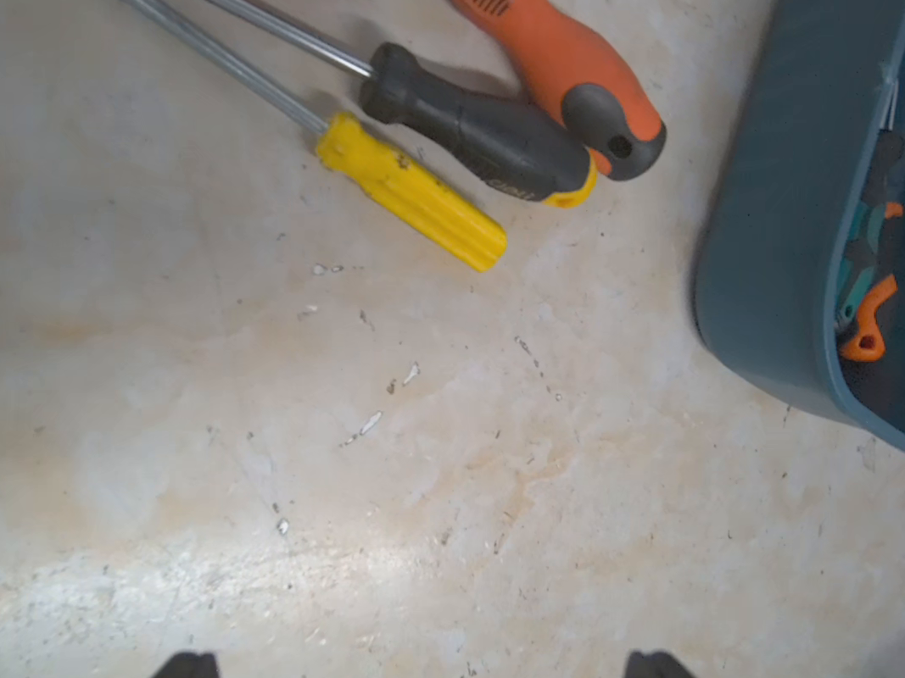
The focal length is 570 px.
Would someone who claims the teal storage box located at (869,20) lies right of the image centre be mistaken?
(1) no
(2) yes
Answer:
(1) no
If a divider were set up midway between the big orange screwdriver located at (581,80) and the yellow screwdriver located at (388,175), which compartment would the yellow screwdriver located at (388,175) end up in, from the camera's view: left or right?
(1) right
(2) left
Answer:
(2) left
Suppose the robot is aiming for the big orange screwdriver located at (581,80) but is positioned above the yellow screwdriver located at (388,175) by mistake. To fix this, should it move right or left?
(1) left
(2) right
Answer:
(2) right
